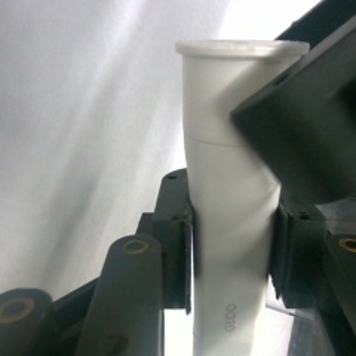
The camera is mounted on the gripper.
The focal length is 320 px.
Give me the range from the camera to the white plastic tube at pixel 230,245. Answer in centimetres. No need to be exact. 8 cm
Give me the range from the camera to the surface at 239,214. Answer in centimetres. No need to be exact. 7 cm
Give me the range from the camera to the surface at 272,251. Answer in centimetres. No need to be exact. 8 cm
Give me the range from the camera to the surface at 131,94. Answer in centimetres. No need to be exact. 13 cm
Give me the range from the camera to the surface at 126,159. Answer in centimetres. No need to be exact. 13 cm
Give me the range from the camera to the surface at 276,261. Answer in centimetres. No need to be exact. 8 cm
